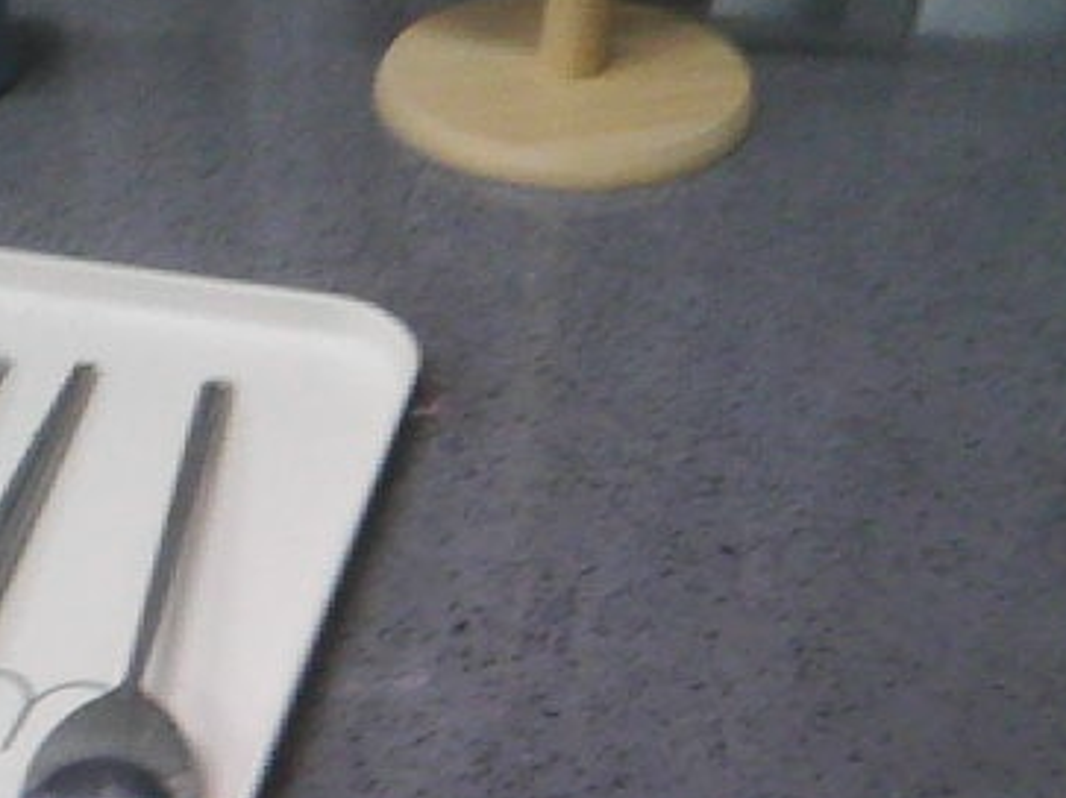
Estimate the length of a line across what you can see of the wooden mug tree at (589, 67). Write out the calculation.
Real span ≈ 14.6 cm
Edges: (380, 67), (750, 67)
Apparent span = 750 - 380 = 370 px
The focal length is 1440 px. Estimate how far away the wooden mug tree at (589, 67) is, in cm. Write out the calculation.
Distance from the camera = focal length * real span / apparent span = 1440 * 14.6 / 370 = 56.8 cm
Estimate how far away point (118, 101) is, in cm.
57.2
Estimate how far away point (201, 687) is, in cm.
34.3
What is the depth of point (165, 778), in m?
0.309
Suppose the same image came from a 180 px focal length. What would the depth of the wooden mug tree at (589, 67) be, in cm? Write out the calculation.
Distance from the camera = focal length * real span / apparent span = 180 * 14.6 / 370 = 7.1 cm
